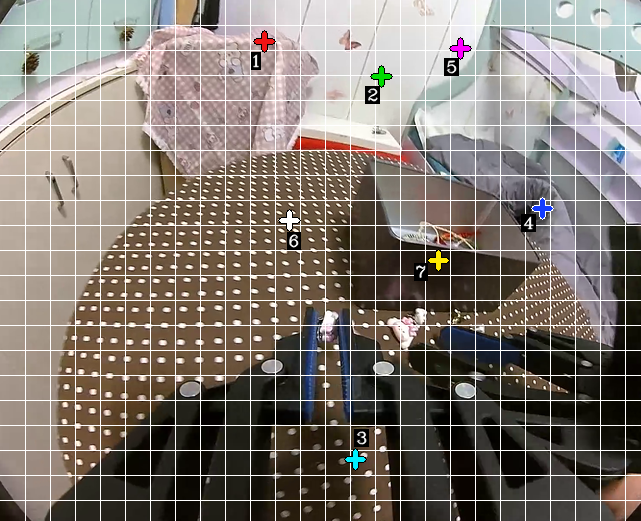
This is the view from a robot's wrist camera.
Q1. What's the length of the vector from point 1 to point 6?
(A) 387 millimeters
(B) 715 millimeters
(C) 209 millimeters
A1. B

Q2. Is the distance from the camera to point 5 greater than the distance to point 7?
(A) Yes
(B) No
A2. A

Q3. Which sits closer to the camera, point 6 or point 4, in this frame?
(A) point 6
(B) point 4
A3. A

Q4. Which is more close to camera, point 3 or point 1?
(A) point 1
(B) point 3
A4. B

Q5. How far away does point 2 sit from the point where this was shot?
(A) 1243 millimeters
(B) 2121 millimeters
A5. A

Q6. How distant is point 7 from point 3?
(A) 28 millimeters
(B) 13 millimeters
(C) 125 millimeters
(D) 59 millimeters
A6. C

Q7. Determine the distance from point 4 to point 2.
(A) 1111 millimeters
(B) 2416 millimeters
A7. A

